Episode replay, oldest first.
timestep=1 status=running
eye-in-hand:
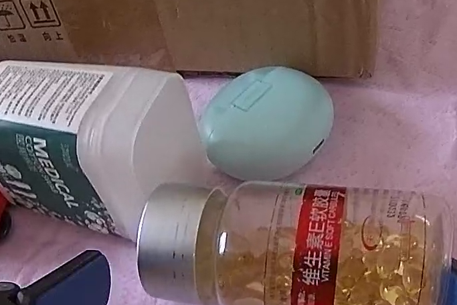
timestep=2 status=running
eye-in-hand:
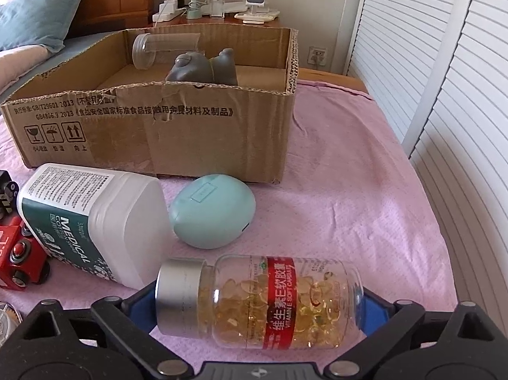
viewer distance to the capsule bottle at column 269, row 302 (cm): 10.2
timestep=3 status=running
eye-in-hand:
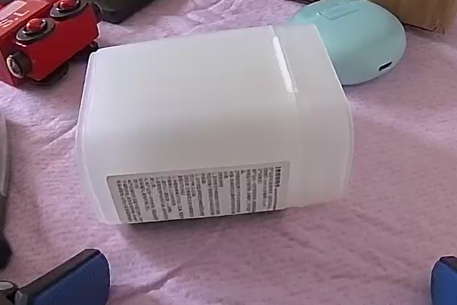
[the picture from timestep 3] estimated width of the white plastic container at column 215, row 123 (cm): 8.3
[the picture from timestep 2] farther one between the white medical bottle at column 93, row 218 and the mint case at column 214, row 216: mint case
